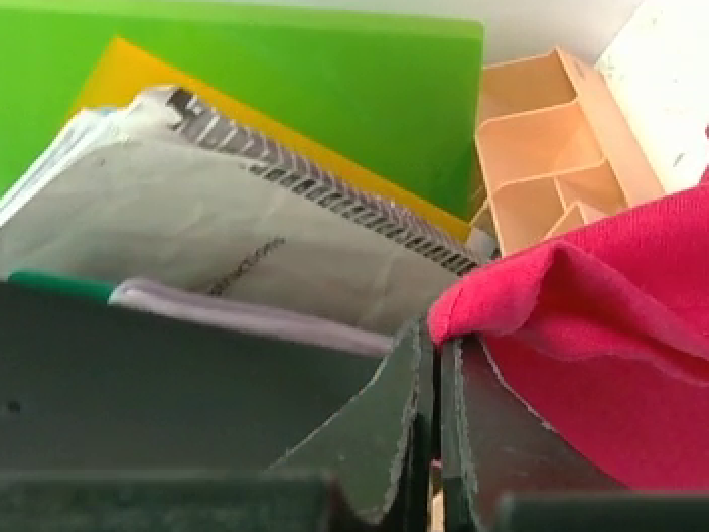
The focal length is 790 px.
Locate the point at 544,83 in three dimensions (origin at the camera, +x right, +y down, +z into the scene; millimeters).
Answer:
(147, -141, 592)

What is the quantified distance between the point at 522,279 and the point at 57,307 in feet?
0.710

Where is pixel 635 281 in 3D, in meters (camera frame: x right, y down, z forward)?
(0.056, 0.003, 0.151)

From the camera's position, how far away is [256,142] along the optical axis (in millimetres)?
295

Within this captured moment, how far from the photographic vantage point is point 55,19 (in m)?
0.497

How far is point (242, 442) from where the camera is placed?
38.4 cm

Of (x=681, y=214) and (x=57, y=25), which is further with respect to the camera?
(x=57, y=25)

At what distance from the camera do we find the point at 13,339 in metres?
0.309

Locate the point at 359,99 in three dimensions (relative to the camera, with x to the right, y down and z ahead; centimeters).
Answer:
(0.4, -11.3, 53.6)

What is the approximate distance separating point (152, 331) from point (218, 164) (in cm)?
7.2

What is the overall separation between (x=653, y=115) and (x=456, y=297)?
43.4cm

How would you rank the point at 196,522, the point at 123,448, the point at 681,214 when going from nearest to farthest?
the point at 196,522 → the point at 681,214 → the point at 123,448

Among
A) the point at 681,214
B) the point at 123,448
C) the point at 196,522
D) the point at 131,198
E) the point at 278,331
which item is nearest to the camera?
the point at 196,522

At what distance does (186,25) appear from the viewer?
50.5cm

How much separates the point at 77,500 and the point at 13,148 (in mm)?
539

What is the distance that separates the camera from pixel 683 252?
5.99 inches

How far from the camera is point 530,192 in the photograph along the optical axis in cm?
47.7

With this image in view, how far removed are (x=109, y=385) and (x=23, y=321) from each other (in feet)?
0.166

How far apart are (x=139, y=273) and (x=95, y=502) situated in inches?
12.54

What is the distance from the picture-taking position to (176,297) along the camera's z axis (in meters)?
0.307

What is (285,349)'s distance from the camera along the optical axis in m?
0.338

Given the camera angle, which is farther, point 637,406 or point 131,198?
point 131,198

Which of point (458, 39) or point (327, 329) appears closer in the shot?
point (327, 329)
